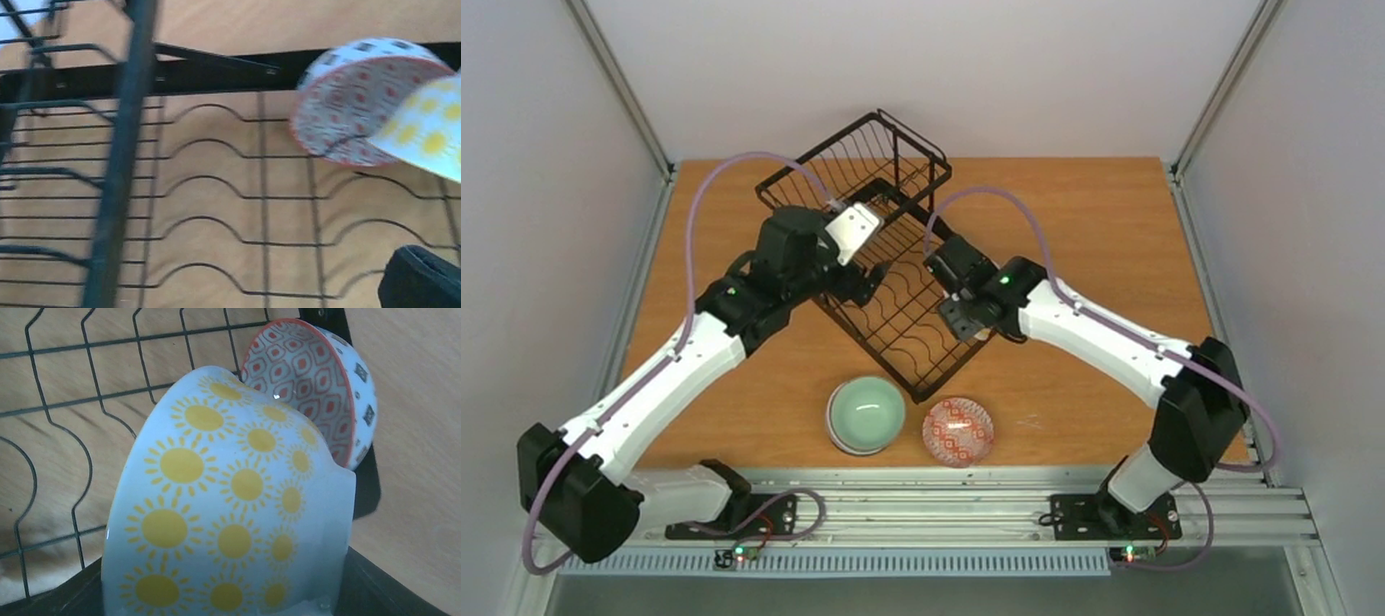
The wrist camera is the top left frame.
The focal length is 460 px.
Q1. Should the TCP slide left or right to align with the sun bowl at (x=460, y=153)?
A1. Should be right.

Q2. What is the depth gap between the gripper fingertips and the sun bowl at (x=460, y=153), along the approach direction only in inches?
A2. The sun bowl at (x=460, y=153) is 4.0 in ahead.

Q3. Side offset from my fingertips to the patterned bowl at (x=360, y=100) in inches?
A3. 5.3 in to the right to line up with the patterned bowl at (x=360, y=100).

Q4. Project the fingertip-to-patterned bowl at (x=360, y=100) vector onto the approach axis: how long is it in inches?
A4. Around 8.8 in to go.

